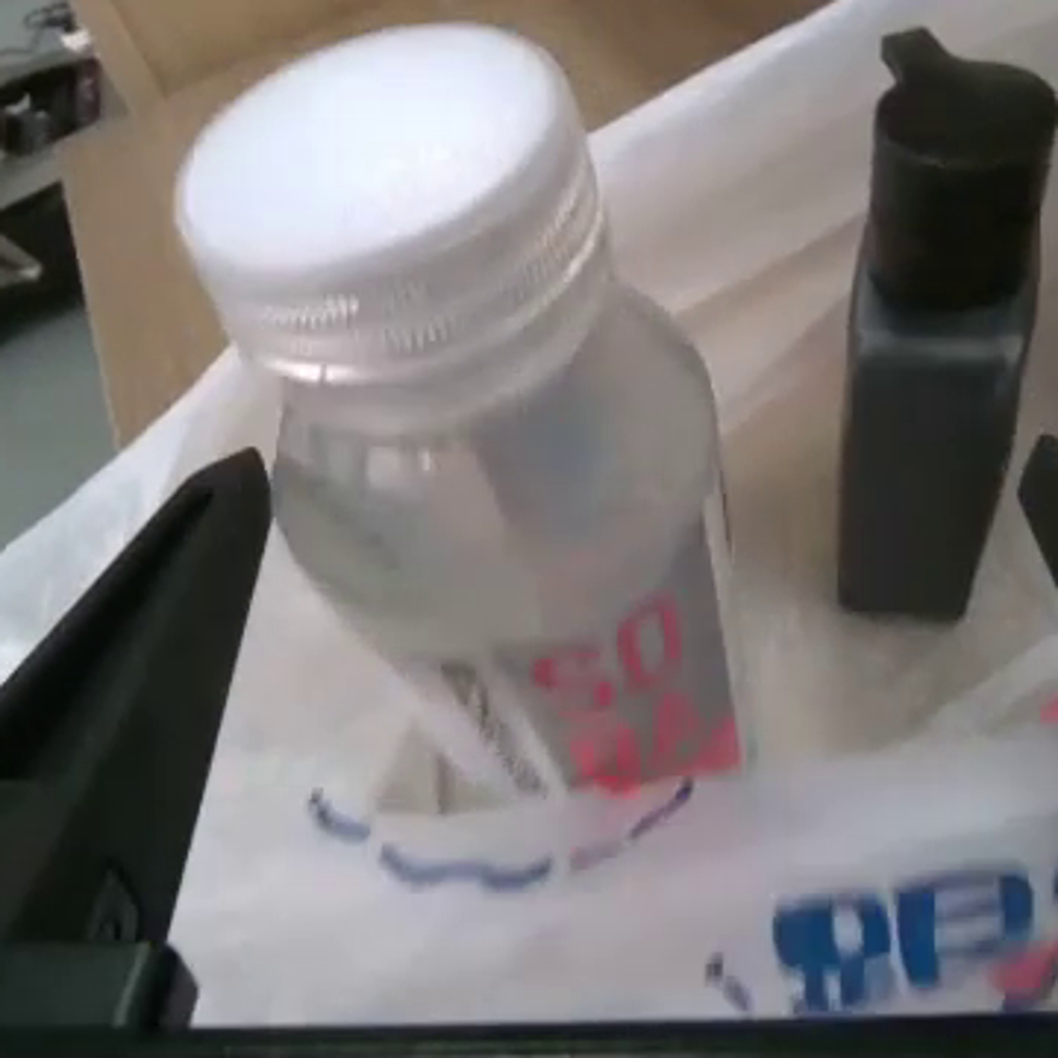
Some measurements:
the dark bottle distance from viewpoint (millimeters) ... 189
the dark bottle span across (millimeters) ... 34
